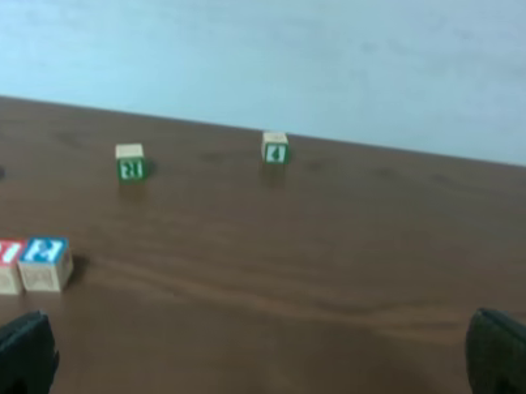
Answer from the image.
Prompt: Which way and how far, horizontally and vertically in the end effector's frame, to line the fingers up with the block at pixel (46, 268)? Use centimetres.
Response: Left by 15.7 cm; down by 11.6 cm.

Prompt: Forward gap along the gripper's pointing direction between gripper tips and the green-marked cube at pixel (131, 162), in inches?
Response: 14.4 in.

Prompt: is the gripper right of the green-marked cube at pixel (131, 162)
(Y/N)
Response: Y.

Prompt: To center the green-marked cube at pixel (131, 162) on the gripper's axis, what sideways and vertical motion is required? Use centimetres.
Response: Left by 13.7 cm; down by 9.7 cm.

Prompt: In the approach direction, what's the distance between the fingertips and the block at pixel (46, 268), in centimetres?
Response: 19.2 cm.

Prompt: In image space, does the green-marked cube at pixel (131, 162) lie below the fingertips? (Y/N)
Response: N.

